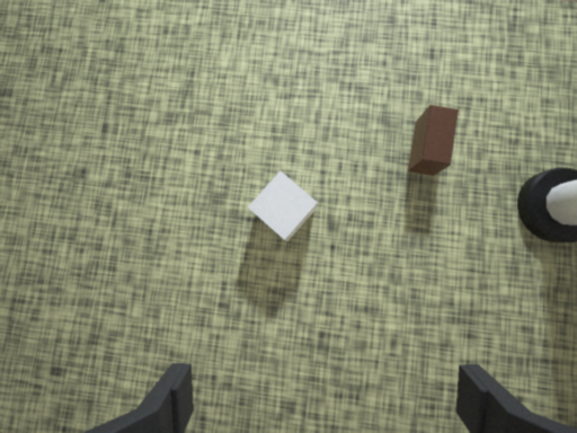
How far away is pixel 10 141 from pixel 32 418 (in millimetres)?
362

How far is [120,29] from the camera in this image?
43.9 cm

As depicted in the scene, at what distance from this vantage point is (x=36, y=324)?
1.288 ft

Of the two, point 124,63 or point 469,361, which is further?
point 124,63

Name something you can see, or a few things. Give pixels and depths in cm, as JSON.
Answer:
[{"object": "cube", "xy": [283, 205], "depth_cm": 34.1}, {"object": "block", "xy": [433, 140], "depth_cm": 34.8}]

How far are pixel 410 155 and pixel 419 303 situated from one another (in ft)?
0.608

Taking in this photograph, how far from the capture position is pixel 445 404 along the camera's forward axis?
359 mm

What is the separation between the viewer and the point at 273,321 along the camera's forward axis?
14.93 inches

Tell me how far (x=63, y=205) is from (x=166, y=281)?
175mm

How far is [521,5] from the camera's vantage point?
0.415 metres

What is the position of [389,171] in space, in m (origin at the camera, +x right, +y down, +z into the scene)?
(0.130, -0.057, 0.396)

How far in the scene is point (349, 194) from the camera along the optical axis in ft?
1.294

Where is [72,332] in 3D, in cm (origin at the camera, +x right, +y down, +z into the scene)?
(-27.3, 14.6, 38.9)

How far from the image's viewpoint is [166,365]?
37.9cm

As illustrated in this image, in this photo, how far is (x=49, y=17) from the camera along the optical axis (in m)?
0.447

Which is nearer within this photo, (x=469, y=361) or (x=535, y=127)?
(x=469, y=361)

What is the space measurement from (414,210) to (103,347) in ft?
1.400
